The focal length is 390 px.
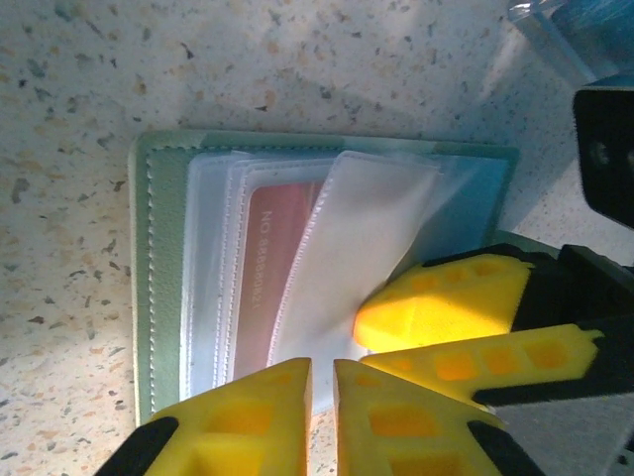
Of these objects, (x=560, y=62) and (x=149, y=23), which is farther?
(x=560, y=62)

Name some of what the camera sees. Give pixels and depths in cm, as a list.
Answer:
- red credit card [278,260]: 11.5 cm

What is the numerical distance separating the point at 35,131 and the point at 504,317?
0.479 feet

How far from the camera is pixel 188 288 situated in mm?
103

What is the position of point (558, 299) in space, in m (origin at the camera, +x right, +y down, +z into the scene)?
(0.086, 0.022, 0.136)

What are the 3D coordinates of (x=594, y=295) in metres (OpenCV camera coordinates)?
(0.093, 0.019, 0.128)

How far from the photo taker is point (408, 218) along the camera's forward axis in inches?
5.53

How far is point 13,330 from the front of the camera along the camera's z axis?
0.081 m

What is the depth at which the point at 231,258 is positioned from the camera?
10.6cm

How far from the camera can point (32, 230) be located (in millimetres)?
77

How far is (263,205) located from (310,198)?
16 mm

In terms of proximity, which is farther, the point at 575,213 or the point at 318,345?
the point at 575,213

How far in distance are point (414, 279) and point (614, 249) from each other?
33.3 cm

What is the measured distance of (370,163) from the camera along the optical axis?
0.389ft

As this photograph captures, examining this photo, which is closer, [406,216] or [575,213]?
[406,216]

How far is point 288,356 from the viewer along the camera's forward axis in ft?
0.436

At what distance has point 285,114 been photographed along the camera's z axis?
0.331ft

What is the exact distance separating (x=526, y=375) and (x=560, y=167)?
0.552ft
